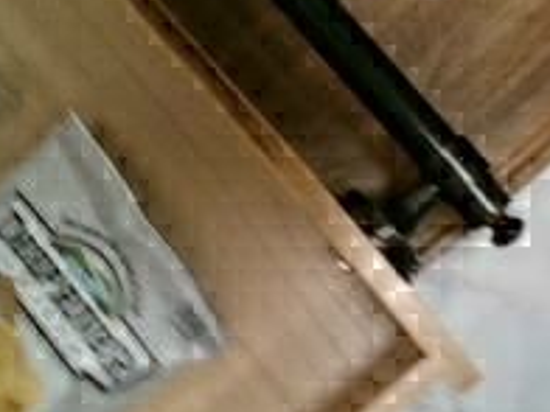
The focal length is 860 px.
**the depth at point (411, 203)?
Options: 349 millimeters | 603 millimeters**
349 millimeters

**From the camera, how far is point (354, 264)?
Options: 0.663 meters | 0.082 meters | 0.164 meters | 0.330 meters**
0.330 meters

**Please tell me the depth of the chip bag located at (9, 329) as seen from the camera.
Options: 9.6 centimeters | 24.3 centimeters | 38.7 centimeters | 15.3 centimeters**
38.7 centimeters

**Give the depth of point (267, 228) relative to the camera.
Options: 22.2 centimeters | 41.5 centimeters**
41.5 centimeters

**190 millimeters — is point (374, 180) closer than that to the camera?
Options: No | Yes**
No

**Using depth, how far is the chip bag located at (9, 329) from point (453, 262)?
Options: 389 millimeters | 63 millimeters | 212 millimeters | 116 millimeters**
212 millimeters

